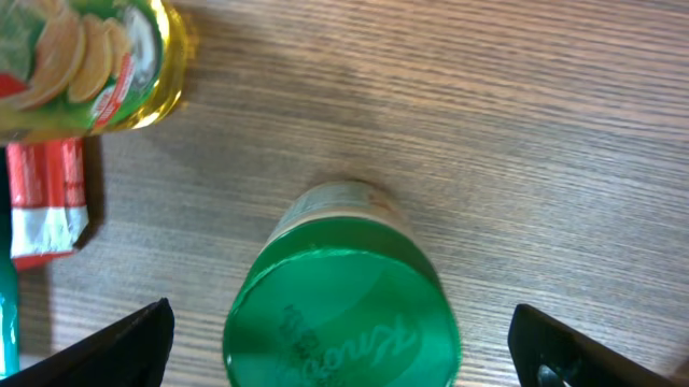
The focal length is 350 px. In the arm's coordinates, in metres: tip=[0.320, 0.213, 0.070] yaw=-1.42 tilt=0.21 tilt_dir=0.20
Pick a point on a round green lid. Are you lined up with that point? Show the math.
Round green lid: at (340, 320)
Where the gripper would land: (340, 320)
Gap right in the image: about 0.000 m
Gap up in the image: about 0.003 m
Image right, in the arm's axes = (cos(yaw), sin(yaw)) = (cos(-1.42), sin(-1.42)) = (0.150, -0.989)
Image up, in the arm's axes = (-sin(yaw), cos(yaw)) = (0.989, 0.150)
Move = gap right * image right + gap up * image up = 0.000 * (0.150, -0.989) + 0.003 * (0.989, 0.150) = (0.003, 0.000) m
Target = tip + move = (0.320, 0.213) + (0.003, 0.000) = (0.323, 0.213) m
Length of the move = sqrt(0.003^2 + 0.000^2) = 0.003 m
Lined up (within 0.02 m)? 0.003 < 0.02, so yes
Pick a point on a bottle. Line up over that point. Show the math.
Bottle: at (94, 53)
Where the gripper would land: (340, 320)
Gap right in the image: about -0.075 m
Gap up in the image: about 0.073 m
Image right, in the arm's axes = (cos(yaw), sin(yaw)) = (cos(-1.42), sin(-1.42)) = (0.150, -0.989)
Image up, in the arm's axes = (-sin(yaw), cos(yaw)) = (0.989, 0.150)
Move = gap right * image right + gap up * image up = -0.075 * (0.150, -0.989) + 0.073 * (0.989, 0.150) = (0.061, 0.085) m
Target = tip + move = (0.320, 0.213) + (0.061, 0.085) = (0.381, 0.298) m
Length of the move = sqrt(0.061^2 + 0.085^2) = 0.105 m
Lined up before the move (within 0.02 m)? 0.105 >= 0.02, so no
